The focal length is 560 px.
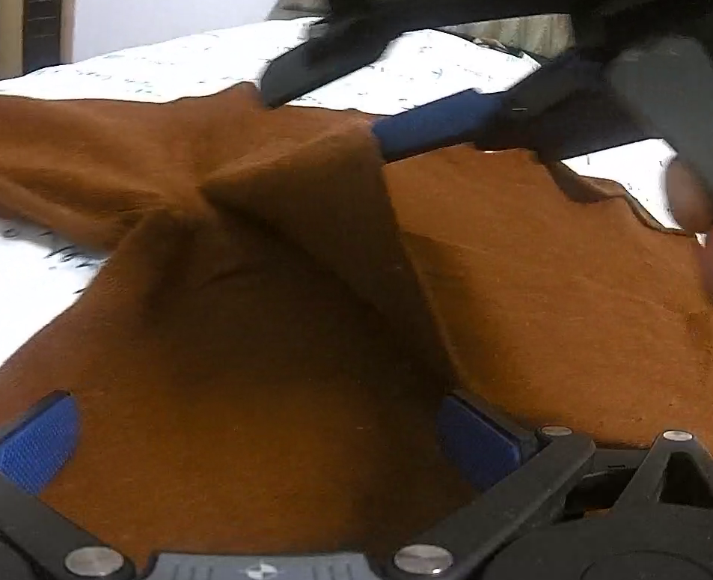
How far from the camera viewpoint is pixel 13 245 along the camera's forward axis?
0.583ft

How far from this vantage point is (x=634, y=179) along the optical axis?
1.480 feet

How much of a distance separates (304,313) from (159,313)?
47mm

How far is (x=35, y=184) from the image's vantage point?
0.189m

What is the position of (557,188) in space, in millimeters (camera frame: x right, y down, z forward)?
(137, -66, 357)

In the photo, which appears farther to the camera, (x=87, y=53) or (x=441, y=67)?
(x=87, y=53)

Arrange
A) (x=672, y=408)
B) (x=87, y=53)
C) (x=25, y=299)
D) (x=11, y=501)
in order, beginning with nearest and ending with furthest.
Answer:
(x=11, y=501), (x=25, y=299), (x=672, y=408), (x=87, y=53)

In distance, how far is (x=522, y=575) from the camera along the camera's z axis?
5.9 cm

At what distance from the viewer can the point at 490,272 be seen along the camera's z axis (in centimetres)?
24.4

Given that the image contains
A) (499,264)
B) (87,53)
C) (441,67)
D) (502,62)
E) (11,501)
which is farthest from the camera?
(87,53)

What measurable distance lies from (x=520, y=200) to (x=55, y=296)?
0.844 feet

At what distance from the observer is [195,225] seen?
0.636ft

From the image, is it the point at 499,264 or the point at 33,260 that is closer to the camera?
the point at 33,260

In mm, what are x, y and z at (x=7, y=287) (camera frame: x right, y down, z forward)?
(-116, 0, 162)

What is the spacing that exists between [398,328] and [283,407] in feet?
0.155

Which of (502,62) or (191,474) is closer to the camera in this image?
(191,474)

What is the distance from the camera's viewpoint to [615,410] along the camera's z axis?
0.192m

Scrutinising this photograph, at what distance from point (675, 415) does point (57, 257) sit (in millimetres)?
248

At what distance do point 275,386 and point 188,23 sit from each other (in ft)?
3.448

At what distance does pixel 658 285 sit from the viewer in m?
0.293

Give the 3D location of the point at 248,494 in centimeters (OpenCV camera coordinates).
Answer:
(-2.6, 5.2, 13.3)

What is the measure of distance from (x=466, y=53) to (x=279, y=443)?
576 millimetres

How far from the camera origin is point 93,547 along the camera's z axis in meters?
0.060
